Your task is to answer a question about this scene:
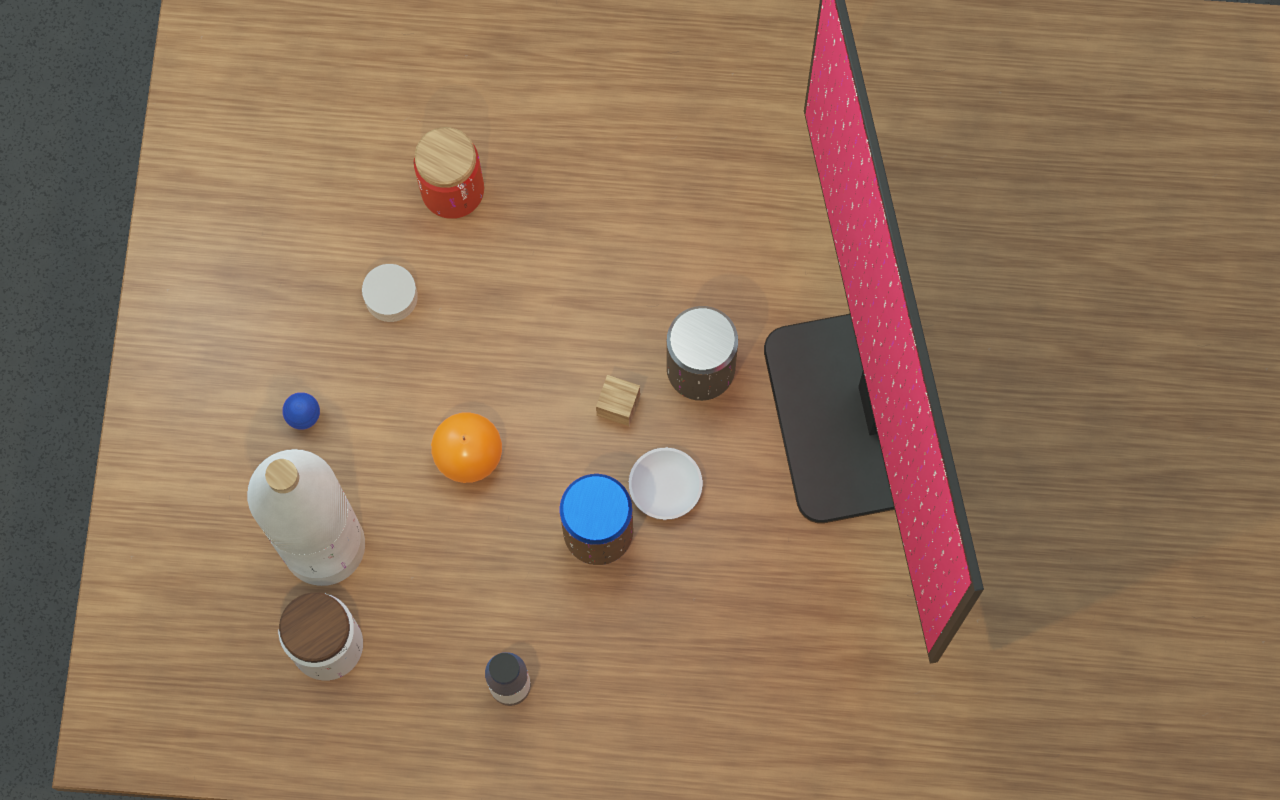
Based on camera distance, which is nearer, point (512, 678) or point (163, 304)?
point (512, 678)

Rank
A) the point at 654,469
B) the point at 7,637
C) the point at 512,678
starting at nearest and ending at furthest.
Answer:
the point at 512,678 < the point at 654,469 < the point at 7,637

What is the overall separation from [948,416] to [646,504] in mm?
337

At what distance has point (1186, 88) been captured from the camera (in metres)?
2.795

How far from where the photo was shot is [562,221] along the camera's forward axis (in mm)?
2758

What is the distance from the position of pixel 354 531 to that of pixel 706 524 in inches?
14.70

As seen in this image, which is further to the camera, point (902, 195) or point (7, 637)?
point (7, 637)

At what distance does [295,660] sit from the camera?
2539 millimetres

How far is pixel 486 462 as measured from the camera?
2630 mm

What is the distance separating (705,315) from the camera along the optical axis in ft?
8.573

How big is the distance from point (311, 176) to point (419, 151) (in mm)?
169

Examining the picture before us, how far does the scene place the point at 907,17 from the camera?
111.03 inches

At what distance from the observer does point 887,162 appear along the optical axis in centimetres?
277.4

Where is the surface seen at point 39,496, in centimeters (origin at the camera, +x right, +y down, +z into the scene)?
(-85.6, 13.7, 359.4)

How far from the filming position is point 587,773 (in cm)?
259.7

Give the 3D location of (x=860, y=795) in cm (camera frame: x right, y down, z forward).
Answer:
(22.6, 40.6, 258.9)

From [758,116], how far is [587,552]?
0.542 m

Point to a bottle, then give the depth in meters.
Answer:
(306, 517), 2.412 meters
